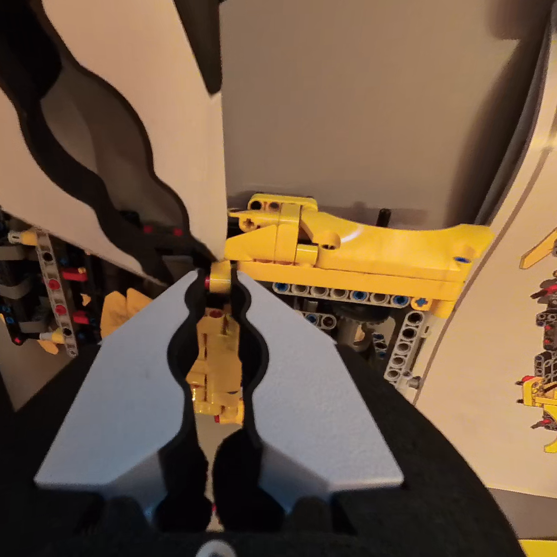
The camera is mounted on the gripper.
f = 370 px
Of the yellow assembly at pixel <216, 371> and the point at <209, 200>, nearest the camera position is the point at <209, 200>.
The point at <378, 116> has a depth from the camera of 16.9cm.
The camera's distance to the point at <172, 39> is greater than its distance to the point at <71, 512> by 3.2cm.
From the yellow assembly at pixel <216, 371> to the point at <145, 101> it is 10.8cm.
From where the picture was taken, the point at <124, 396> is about 7.4cm away.
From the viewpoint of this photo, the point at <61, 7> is 7.4cm away.
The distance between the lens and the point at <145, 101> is 9.0cm.
